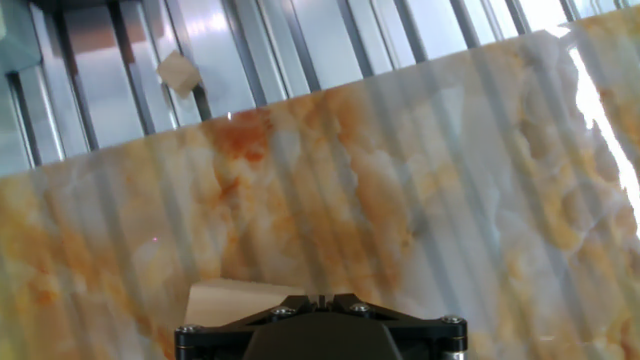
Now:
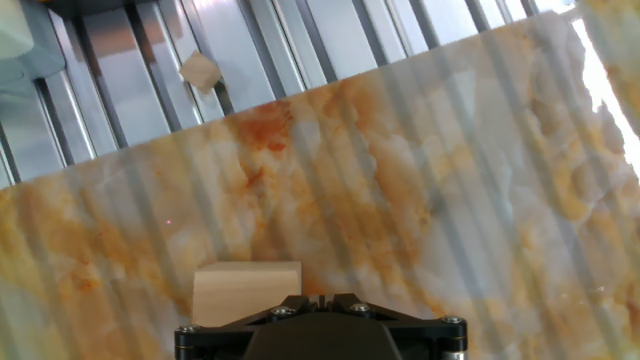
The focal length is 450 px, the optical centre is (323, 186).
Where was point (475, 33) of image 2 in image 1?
[464, 49]
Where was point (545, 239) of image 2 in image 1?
[533, 267]
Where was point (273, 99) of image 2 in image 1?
[253, 106]
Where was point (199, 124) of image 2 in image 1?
[174, 128]
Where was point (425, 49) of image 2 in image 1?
[412, 62]
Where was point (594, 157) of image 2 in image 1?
[586, 183]
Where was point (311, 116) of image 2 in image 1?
[292, 127]
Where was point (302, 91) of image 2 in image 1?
[284, 99]
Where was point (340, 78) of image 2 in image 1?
[324, 88]
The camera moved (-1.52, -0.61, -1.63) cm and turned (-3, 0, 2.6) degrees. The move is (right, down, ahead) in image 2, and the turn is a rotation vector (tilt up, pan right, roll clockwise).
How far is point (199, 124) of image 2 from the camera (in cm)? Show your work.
Same point in image 1: (174, 128)
Lens distortion: small
Without the rotation = (174, 128) rotated by (3, 0, -2.6) degrees = (170, 111)
Shift in x = 170 - 199 = -29 px
Pixels from centre = 170 - 323 = -153 px
Depth = (focal length × move right - pixels from centre × move ahead) / shift = (450 × (-1.52) - (-153) × (-1.63)) / (-29) = (-684 - 249.39) / (-29) = -933.39 / (-29) = 32.2 cm
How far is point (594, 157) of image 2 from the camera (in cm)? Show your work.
Same point in image 1: (586, 183)
Lens distortion: small
Without the rotation = (586, 183) rotated by (3, 0, -2.6) degrees = (586, 147)
Shift in y = 147 - 157 = -10 px
Pixels from centre = 147 - 186 = -39 px
Depth = (focal length × move down - pixels from centre × move ahead) / shift = (450 × (-0.61) - (-39) × (-1.63)) / (-10) = (-274.5 - 63.57) / (-10) = -338.07 / (-10) = 33.8 cm
